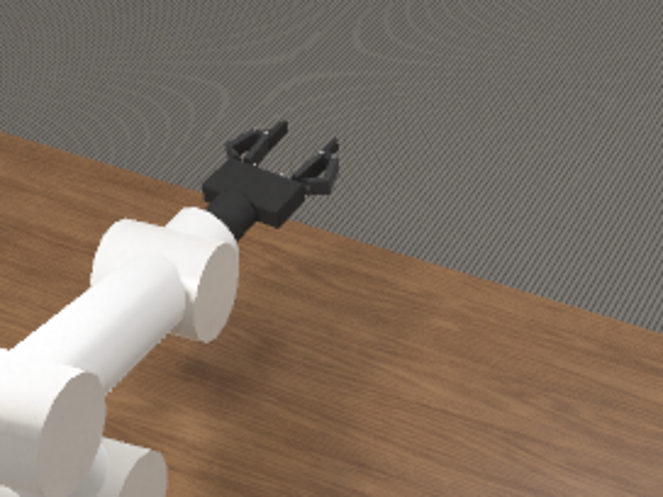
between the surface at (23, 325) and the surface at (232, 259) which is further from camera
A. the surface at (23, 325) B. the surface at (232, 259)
A
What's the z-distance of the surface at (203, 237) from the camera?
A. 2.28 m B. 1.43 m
B
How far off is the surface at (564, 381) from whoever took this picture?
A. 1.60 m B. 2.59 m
A
